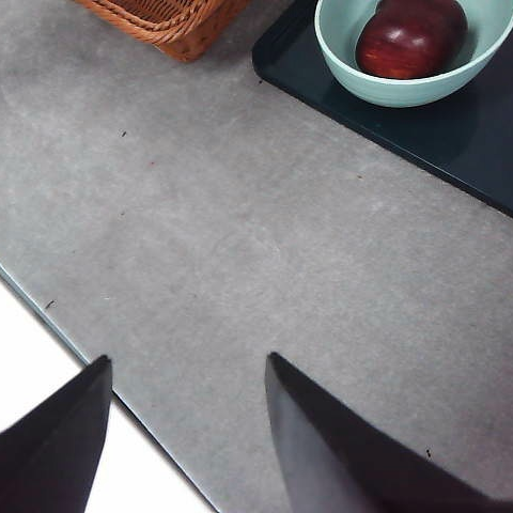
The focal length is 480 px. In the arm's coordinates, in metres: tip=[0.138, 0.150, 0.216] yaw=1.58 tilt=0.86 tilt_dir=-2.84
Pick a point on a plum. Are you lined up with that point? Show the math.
Plum: at (409, 37)
Spot straight below the gripper: (290, 437)
Gap right in the picture ≈ 0.103 m
Gap up in the picture ≈ 0.231 m
Picture right, in the arm's axes = (cos(yaw), sin(yaw)) = (cos(1.58), sin(1.58)) = (-0.009, 1.000)
Picture up, in the arm's axes = (-sin(yaw), cos(yaw)) = (-1.000, -0.009)
Move = gap right × picture right + gap up × picture up = 0.103 × (-0.009, 1.000) + 0.231 × (-1.000, -0.009) = (-0.232, 0.101) m
Target = tip + move = (0.138, 0.150) + (-0.232, 0.101) = (-0.094, 0.251) m
Distance to move = √((-0.232)² + 0.101²) = 0.253 m
Lined up (within 0.02 m)? 0.253 ≥ 0.02, so no
